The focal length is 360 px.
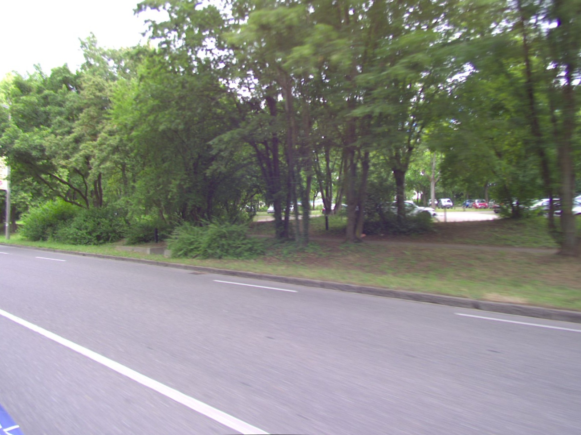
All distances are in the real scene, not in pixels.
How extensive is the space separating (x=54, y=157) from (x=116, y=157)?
8.77 m

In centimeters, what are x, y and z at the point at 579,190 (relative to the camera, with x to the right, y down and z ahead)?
(682, -61, 900)

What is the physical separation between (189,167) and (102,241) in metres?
9.13

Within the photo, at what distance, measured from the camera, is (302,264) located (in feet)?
40.3

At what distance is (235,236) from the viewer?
14.1 metres

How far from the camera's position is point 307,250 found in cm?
1315

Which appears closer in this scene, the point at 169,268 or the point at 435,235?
the point at 169,268

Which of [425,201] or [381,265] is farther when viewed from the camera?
[425,201]

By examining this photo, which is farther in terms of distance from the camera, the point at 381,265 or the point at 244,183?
the point at 244,183

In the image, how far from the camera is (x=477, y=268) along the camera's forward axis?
9.64 meters

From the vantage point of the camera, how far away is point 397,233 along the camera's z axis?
1870 centimetres

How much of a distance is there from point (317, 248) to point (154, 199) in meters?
7.44

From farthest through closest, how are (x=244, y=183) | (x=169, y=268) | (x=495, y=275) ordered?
(x=244, y=183) → (x=169, y=268) → (x=495, y=275)

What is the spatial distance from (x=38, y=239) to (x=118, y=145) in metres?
16.9

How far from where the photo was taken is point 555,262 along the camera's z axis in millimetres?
9207

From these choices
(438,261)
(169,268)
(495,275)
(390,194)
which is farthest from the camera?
(390,194)

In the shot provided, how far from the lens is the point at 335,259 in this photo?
12.3 meters

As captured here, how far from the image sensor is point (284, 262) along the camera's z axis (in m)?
12.8

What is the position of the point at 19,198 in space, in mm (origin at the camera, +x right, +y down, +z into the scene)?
(-26822, -1844, 34340)

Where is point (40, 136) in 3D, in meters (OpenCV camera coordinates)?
(-15.25, -4.78, 21.20)

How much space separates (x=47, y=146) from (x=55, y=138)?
3893 millimetres

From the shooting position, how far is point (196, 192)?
54.8ft

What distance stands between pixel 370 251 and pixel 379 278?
318cm
